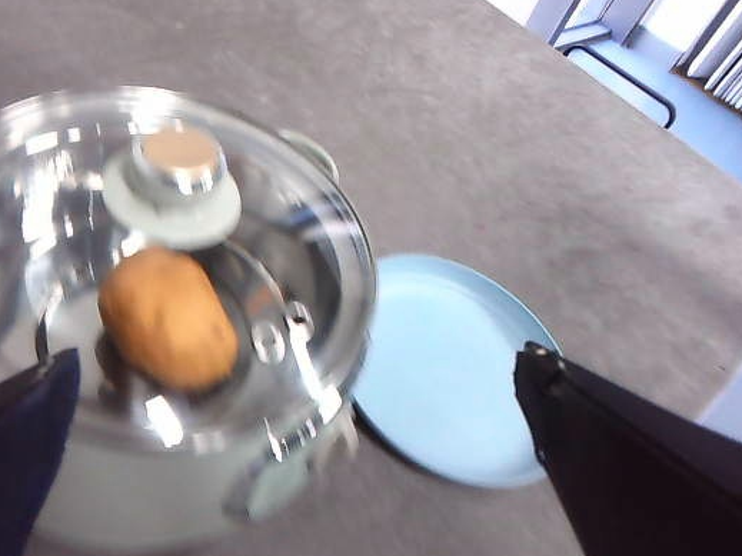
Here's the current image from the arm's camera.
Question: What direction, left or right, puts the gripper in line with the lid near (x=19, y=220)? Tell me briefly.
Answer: Easy: left.

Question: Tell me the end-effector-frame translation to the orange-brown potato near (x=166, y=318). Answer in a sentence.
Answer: You'd move 76 millimetres to the left, 101 millimetres down and 213 millimetres forward.

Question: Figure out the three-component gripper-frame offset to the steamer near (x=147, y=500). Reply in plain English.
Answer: 73 millimetres to the left, 156 millimetres down and 132 millimetres forward, gripper frame.

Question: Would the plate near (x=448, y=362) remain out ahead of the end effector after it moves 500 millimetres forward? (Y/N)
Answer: N

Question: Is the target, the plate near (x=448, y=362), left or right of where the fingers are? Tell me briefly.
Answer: Right, no doubt.

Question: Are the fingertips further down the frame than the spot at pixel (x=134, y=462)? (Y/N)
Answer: N.

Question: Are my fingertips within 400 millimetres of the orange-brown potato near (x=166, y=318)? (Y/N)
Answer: Y

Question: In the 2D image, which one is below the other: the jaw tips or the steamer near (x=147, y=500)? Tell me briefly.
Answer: In the 2D image, the steamer near (x=147, y=500) is below the jaw tips.

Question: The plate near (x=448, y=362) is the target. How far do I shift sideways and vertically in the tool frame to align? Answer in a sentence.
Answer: It's 120 millimetres to the right and 210 millimetres down in the gripper's frame.

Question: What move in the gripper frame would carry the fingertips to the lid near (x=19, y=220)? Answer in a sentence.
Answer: Shift 164 millimetres to the left, 53 millimetres down and 244 millimetres forward.

